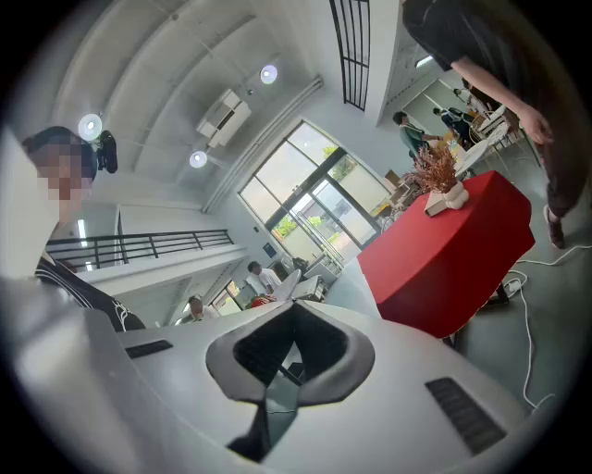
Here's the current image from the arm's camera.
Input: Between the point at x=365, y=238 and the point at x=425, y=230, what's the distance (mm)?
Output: 3601mm
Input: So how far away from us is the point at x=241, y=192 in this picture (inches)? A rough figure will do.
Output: 193in
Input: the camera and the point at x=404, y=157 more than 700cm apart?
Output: No
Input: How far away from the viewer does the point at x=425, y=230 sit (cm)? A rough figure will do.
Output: 48cm
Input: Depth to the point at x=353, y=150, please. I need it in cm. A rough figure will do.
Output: 340cm
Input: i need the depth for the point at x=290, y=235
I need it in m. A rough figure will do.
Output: 4.44m
